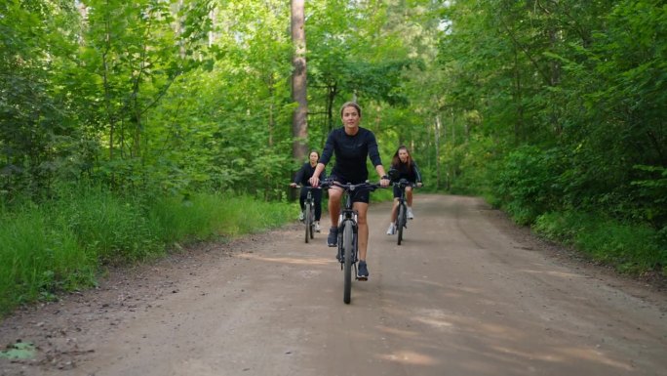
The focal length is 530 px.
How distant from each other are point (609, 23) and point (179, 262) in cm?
831

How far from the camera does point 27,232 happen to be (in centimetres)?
580

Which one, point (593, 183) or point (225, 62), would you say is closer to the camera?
point (593, 183)

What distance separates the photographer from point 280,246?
399 inches

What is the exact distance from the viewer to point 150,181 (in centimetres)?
888

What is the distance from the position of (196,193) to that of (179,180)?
1.74 m

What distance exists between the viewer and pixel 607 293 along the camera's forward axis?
634cm

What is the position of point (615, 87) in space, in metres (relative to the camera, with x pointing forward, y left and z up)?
(7.49, -3.97, 1.41)

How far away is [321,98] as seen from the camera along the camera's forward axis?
2223cm

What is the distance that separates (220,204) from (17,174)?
15.2 feet

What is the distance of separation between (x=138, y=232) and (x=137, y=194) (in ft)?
3.63

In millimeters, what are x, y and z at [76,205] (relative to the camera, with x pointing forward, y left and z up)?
(6977, 3361, -230)

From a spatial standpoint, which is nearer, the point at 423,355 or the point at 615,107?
the point at 423,355

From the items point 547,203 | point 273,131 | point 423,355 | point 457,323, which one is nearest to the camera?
point 423,355

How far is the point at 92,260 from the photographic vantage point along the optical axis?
6.45 metres

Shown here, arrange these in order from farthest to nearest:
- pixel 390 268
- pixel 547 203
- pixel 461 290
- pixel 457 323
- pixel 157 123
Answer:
pixel 547 203, pixel 157 123, pixel 390 268, pixel 461 290, pixel 457 323

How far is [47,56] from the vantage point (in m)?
8.67

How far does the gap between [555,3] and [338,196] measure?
10.0m

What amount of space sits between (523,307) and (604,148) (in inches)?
177

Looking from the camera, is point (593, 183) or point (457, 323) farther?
point (593, 183)

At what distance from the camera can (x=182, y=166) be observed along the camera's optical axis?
1057 centimetres

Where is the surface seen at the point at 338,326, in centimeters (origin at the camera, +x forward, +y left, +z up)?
(473, -5, -123)

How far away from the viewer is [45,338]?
429 centimetres
